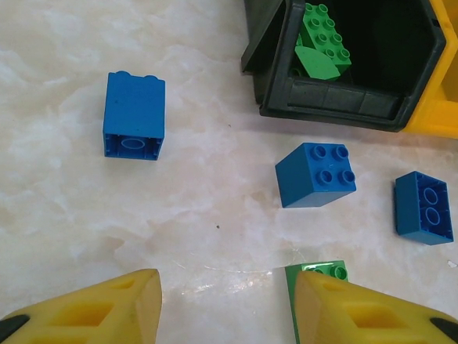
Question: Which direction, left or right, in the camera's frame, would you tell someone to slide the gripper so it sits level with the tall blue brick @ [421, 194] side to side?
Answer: Right.

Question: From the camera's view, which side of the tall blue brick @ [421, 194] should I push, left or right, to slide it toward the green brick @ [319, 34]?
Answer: Right.

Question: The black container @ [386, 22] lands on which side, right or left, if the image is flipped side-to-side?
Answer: Left.

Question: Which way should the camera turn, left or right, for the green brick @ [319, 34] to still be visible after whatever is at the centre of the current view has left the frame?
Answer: Right.

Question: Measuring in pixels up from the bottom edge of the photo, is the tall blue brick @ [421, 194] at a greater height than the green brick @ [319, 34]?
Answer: No.

